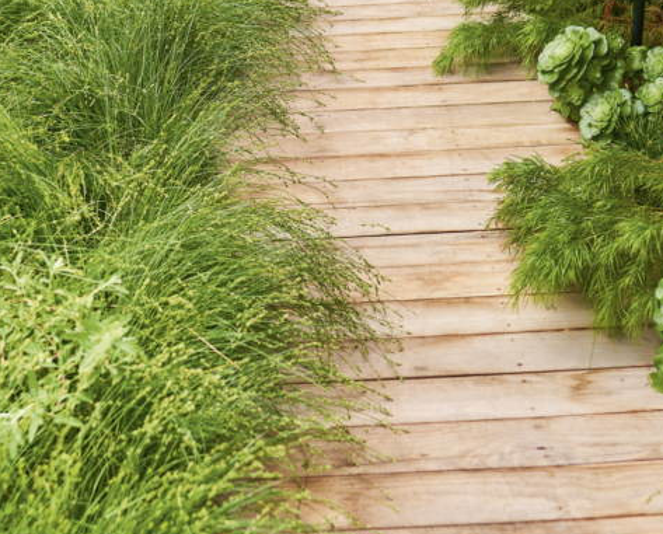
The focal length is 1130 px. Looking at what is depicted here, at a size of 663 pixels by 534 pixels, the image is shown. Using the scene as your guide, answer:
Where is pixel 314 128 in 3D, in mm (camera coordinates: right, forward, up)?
(-54, 3609, 446)

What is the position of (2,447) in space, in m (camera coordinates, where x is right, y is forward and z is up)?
(-0.54, 1.86, -0.29)

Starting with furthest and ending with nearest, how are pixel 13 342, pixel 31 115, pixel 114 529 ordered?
pixel 31 115 > pixel 13 342 > pixel 114 529

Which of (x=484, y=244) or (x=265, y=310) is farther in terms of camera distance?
(x=484, y=244)

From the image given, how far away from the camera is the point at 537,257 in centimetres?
279

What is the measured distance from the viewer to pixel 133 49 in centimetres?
318

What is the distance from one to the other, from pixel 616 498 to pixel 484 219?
3.44 ft

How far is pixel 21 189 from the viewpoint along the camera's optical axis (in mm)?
2638

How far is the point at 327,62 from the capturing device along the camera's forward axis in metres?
4.05

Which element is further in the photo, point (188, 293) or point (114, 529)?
point (188, 293)

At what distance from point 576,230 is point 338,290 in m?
0.62

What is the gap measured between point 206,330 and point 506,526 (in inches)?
27.7

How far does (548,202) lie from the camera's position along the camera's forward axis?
9.67ft

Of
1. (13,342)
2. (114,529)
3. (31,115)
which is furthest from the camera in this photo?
(31,115)

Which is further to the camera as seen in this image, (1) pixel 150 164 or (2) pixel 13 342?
(1) pixel 150 164

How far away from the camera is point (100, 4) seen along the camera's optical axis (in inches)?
132

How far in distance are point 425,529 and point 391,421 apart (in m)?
0.31

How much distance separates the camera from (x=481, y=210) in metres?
3.19

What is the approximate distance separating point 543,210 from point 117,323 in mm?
1312

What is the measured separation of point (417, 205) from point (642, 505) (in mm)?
1201

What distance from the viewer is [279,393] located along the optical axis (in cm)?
232

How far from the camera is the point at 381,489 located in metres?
2.30

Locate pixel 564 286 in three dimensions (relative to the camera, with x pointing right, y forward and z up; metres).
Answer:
(0.57, 2.79, -0.05)
